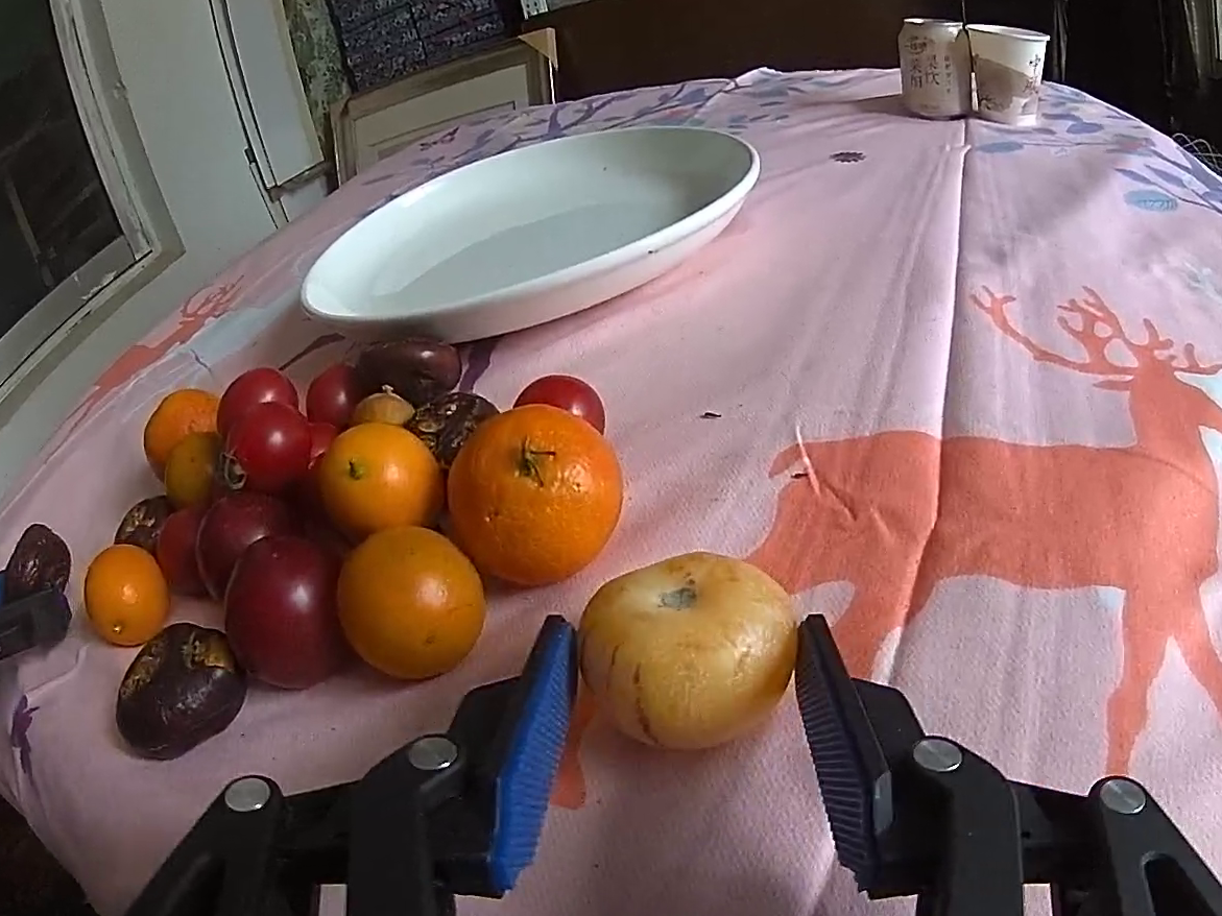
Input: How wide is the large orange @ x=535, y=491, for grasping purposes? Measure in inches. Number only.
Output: 1.7
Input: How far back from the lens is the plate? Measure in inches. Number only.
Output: 14.0
